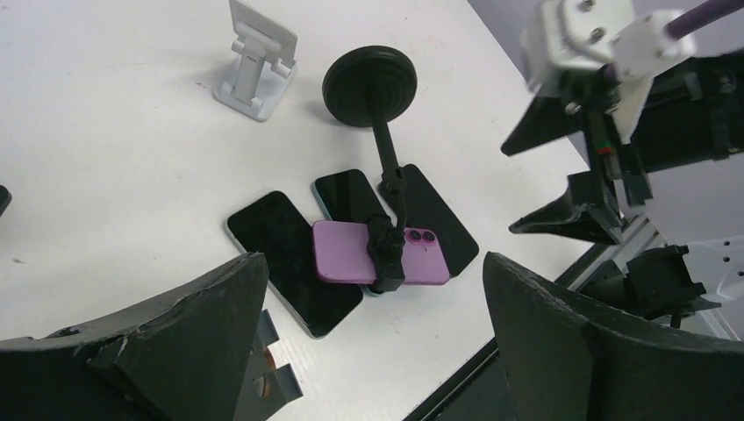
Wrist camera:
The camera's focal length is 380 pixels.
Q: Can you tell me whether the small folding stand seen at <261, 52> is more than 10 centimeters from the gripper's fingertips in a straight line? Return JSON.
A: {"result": true}
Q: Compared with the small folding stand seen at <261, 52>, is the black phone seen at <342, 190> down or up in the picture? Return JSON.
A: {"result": "down"}
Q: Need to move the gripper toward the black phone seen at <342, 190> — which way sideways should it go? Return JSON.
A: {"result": "left"}
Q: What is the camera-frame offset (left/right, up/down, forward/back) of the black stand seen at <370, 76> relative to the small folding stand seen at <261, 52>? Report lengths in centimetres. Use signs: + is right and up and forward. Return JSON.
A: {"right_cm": 10.2, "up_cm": 0.0, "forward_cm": 6.6}
